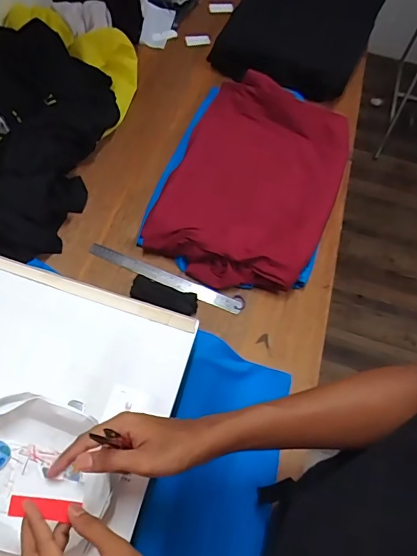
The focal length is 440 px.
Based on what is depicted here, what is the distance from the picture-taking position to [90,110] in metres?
0.99

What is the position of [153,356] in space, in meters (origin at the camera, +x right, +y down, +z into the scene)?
(-0.080, 0.114, 0.601)

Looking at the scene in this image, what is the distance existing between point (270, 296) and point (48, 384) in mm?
472

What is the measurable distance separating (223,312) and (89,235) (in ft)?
1.06

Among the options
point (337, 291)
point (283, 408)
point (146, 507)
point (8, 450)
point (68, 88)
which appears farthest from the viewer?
point (337, 291)

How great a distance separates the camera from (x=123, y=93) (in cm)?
107.9

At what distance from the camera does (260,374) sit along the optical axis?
77.5 centimetres

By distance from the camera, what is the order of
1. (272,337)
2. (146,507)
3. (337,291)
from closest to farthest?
(146,507) < (272,337) < (337,291)

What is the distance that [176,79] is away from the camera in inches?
47.27

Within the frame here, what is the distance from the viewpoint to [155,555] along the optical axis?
0.58 metres

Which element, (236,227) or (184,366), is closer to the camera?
(184,366)

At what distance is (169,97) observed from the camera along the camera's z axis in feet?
3.82

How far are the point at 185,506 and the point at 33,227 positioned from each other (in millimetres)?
565

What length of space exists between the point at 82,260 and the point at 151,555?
0.54 meters

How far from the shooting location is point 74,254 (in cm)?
86.7

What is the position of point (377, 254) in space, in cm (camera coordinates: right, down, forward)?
(68.9, -8.0, 193.4)

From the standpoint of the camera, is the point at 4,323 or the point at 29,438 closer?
the point at 29,438

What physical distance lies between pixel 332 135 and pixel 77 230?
25.31 inches

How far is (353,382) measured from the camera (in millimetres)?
451

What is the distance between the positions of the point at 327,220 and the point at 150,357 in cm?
55.5

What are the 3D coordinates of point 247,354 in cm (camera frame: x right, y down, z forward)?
(6.7, 14.7, 80.9)

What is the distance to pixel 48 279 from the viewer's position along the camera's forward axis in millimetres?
636

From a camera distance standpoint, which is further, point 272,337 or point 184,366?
point 272,337
